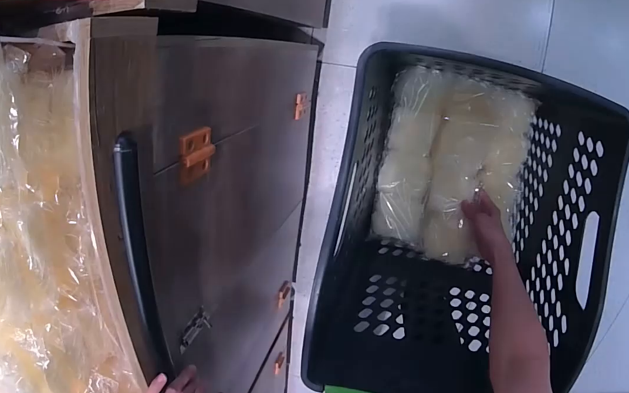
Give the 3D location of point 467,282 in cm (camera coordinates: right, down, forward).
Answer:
(29.8, 16.7, 64.6)

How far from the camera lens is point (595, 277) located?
0.36 meters

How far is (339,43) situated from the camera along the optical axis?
87.0 centimetres

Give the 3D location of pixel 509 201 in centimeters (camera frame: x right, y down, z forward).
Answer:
(42.8, 0.7, 71.4)

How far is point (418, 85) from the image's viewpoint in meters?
0.64

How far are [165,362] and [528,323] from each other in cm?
44.8

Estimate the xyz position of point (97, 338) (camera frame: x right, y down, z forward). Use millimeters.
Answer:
(-223, 139, 297)

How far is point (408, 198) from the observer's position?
0.69 m

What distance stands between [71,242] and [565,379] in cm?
60.5

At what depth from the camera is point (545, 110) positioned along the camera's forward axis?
608 millimetres

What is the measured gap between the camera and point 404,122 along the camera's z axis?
0.67 metres

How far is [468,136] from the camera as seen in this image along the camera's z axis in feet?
2.15

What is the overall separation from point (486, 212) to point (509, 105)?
0.749 ft

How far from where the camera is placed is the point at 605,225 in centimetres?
36.5

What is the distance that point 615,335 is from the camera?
871mm

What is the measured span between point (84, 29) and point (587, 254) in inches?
24.06
